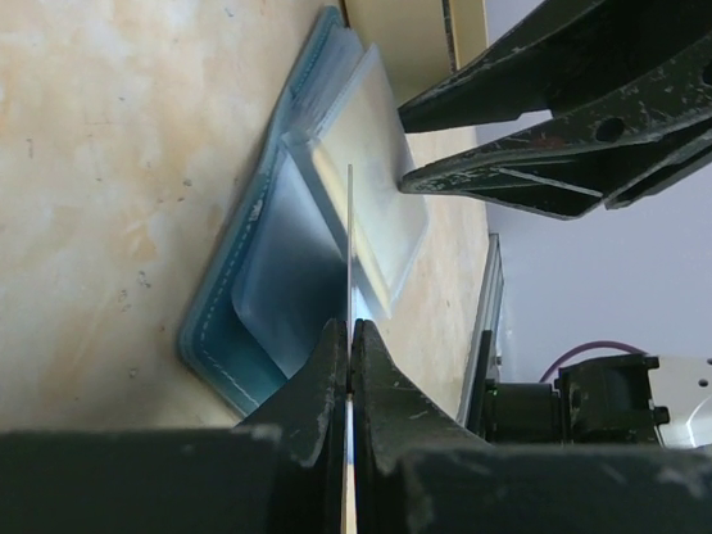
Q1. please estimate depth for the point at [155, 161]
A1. About 12.2 centimeters.

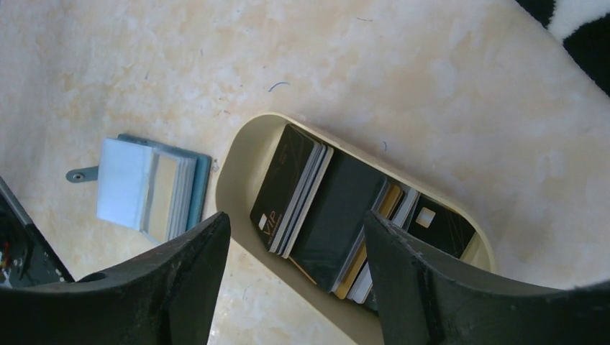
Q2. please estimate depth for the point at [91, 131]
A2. About 41.6 centimeters.

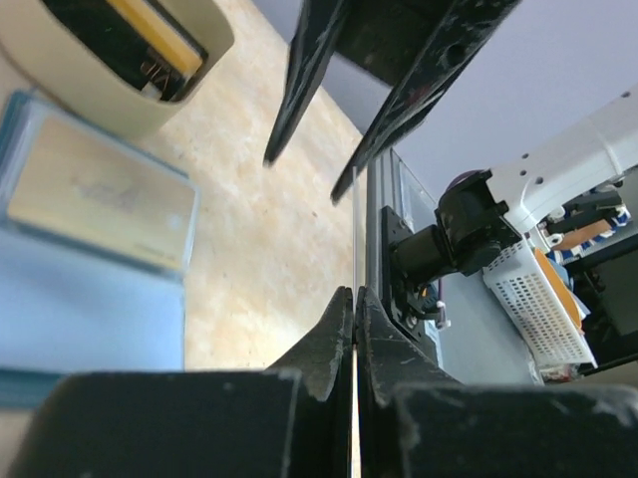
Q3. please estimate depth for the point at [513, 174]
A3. About 42.8 centimeters.

